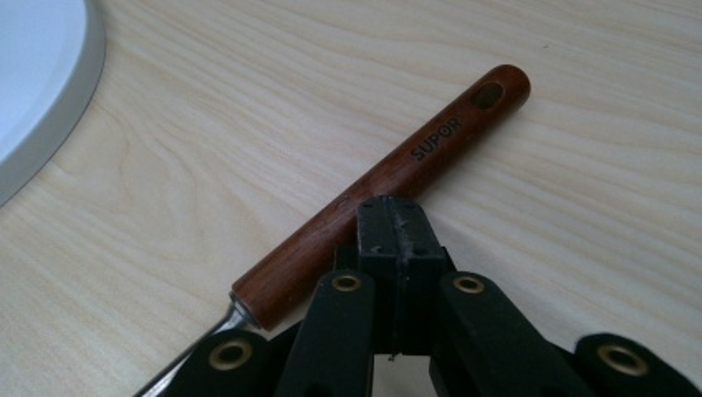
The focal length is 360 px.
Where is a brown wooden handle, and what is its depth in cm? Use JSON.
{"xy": [278, 282], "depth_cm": 9.2}
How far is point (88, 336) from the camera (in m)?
0.114
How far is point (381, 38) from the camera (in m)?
0.166
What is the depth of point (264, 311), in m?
0.102
